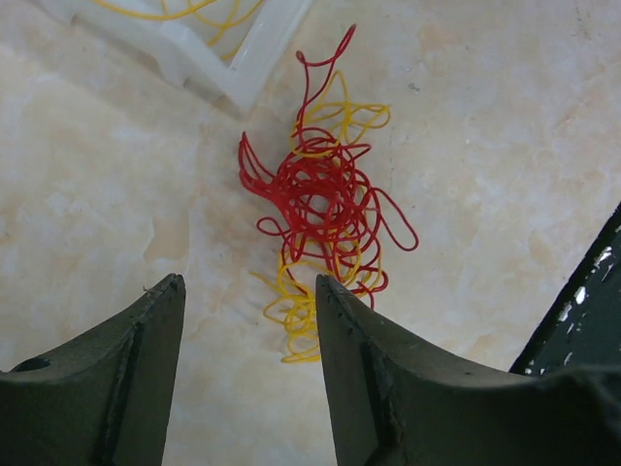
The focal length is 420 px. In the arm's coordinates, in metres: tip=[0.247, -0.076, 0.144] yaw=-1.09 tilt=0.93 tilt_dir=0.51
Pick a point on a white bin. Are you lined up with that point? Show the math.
White bin: pixel (169, 39)
Spot straight below the gripper: (258, 274)
Error right in the image ~ -0.044 m
Error up in the image ~ 0.122 m
Image right, in the arm's axes = (cos(yaw), sin(yaw)) = (cos(-1.09), sin(-1.09)) = (0.462, -0.887)
Image up, in the arm's axes = (-sin(yaw), cos(yaw)) = (0.887, 0.462)
Move = error right * image right + error up * image up = -0.044 * (0.462, -0.887) + 0.122 * (0.887, 0.462) = (0.088, 0.095) m
Goal = tip + move = (0.247, -0.076) + (0.088, 0.095) = (0.335, 0.019) m
Length of the move = sqrt(0.088**2 + 0.095**2) = 0.129 m
Lined up (within 0.02 m)? 0.129 >= 0.02, so no
